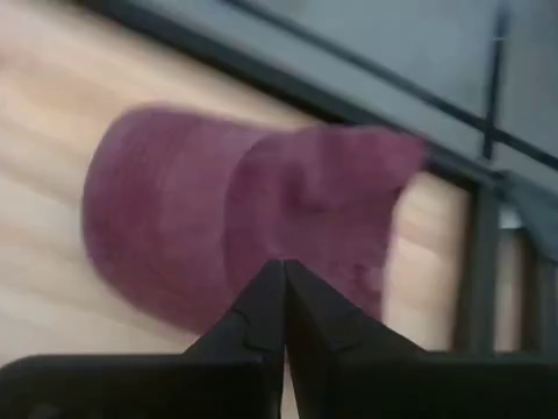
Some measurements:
Input: Looking at this photo, is the spot at (219,100) or the spot at (243,317) farther from where the picture was taken?
Output: the spot at (219,100)
Input: depth from camera for the spot at (507,325)
Output: 11.7 inches
Input: What depth would a depth sensor at the camera report for the spot at (337,265)?
Output: 9.7 inches
Input: Pick the farther one: the spot at (74,393) or the spot at (15,196).
Output: the spot at (15,196)
Input: what depth is the spot at (484,212) at
Output: 13.2 inches
Input: How distant is the spot at (219,100) from the spot at (15,196)?
Output: 6.1 inches
Input: The spot at (507,325) is how far from the spot at (484,212)?
Output: 3.7 inches
Input: Based on this photo, what's the distance between the spot at (243,317) and the spot at (337,265)?
Output: 7.3 inches
